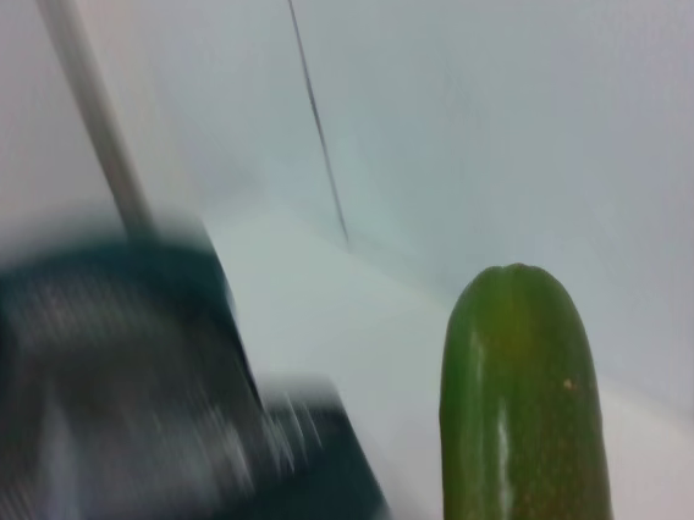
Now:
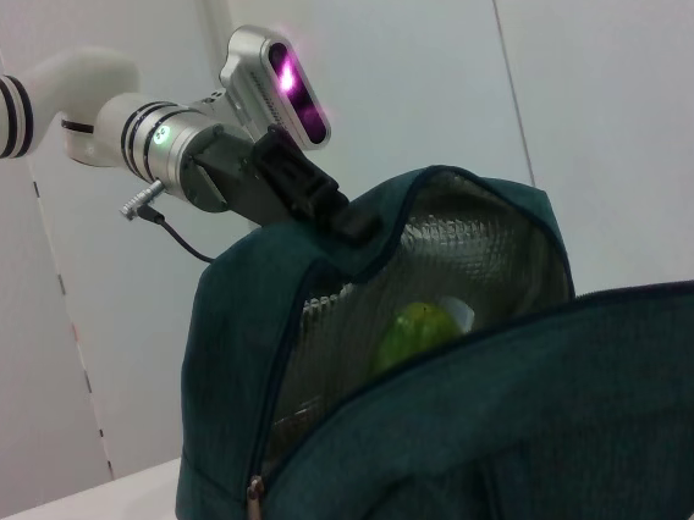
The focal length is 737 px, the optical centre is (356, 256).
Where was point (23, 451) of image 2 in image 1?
out of view
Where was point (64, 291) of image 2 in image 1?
out of view
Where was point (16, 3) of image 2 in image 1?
out of view
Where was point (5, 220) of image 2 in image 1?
out of view
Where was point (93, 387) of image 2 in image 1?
out of view
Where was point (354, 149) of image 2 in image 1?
[132, 5]
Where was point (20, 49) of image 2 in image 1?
out of view
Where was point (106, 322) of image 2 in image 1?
out of view
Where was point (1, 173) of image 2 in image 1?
out of view
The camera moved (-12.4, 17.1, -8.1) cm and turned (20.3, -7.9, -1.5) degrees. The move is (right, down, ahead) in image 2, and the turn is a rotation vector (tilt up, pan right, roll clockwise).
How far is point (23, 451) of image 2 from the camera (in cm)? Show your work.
Match in image 1: out of view, so can't triangulate
Estimated depth ≈ 140.7 cm
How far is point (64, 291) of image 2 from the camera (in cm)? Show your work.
Match in image 1: out of view, so can't triangulate
Estimated depth ≈ 142.2 cm
